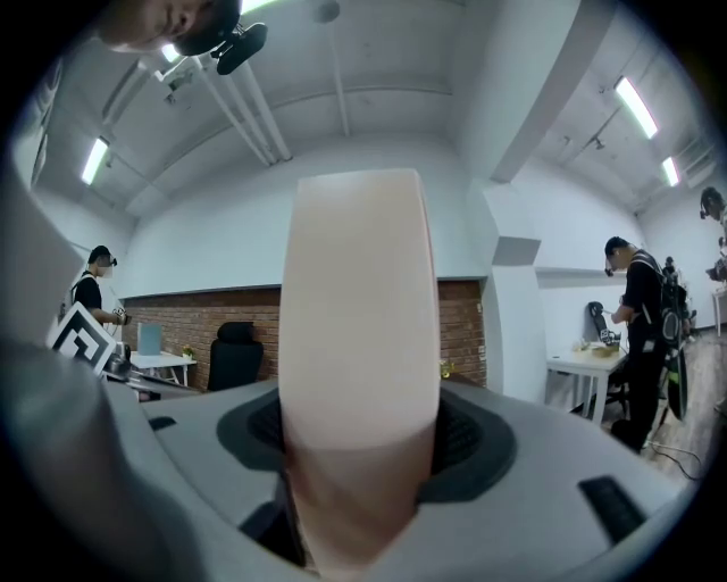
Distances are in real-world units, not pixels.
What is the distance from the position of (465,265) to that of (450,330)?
0.472m

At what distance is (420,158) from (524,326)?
5.505 ft

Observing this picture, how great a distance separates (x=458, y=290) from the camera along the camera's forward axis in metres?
1.199

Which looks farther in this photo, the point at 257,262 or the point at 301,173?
the point at 301,173

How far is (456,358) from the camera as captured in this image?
1096 millimetres

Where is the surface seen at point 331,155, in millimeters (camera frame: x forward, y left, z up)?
(1434, 343, 1351)

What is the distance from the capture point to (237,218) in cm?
133.1

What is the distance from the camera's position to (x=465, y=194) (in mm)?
1232

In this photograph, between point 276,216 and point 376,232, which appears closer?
point 376,232

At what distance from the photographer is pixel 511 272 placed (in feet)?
3.293

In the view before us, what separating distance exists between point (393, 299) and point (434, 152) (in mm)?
2037

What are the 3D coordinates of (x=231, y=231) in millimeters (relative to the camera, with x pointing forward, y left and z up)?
(1305, 1244, 549)

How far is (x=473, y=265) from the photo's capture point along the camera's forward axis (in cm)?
109.7

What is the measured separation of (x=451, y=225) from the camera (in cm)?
117.8

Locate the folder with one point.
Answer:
[362, 342]

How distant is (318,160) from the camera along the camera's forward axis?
1.424 m

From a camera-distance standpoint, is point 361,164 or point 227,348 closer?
point 227,348

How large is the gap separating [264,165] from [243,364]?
1.989m
